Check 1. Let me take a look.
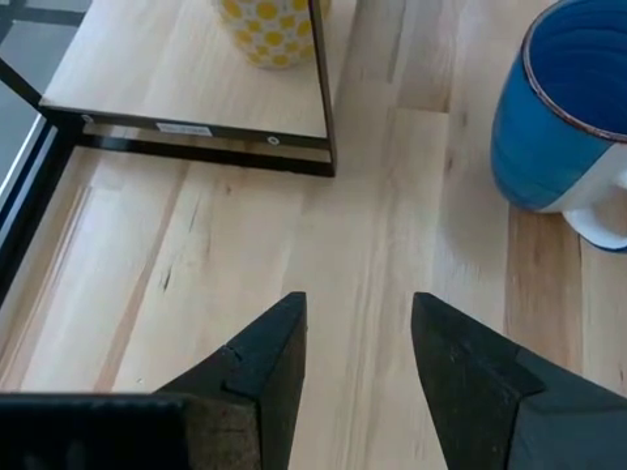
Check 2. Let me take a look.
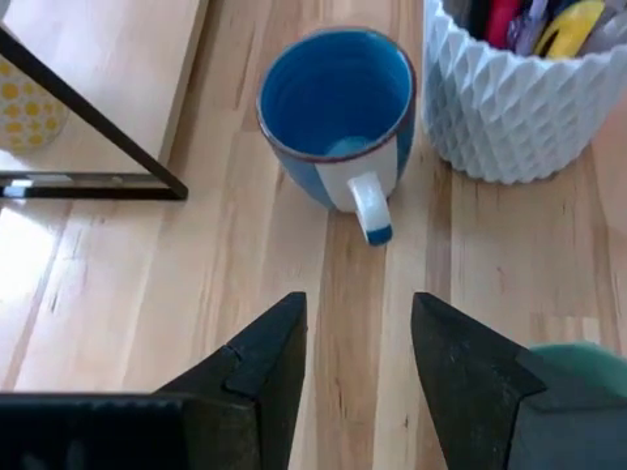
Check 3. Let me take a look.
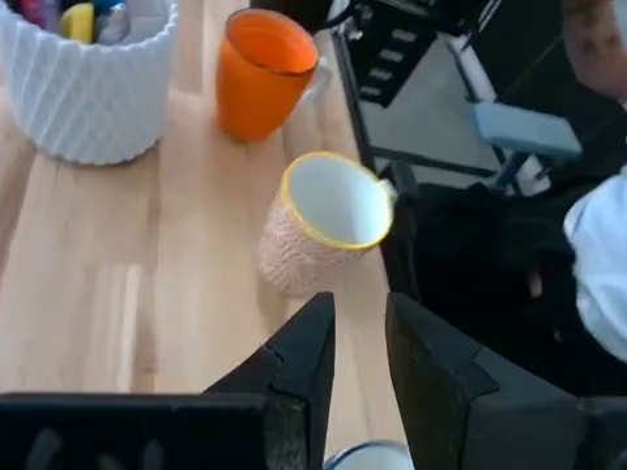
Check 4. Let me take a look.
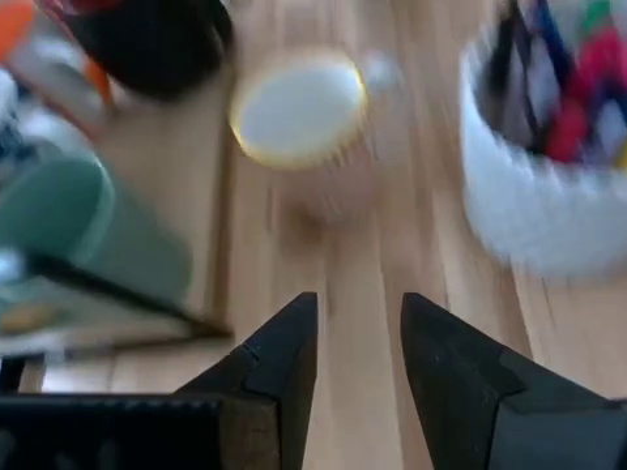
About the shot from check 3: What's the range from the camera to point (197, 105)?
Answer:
About 451 mm from the camera.
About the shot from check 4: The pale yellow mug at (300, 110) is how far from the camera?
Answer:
It's 274 mm away.
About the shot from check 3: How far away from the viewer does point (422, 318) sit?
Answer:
Around 86 mm.
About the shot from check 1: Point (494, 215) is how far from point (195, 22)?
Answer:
It comes to 244 mm.
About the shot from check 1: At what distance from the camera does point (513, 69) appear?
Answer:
The depth is 200 mm.
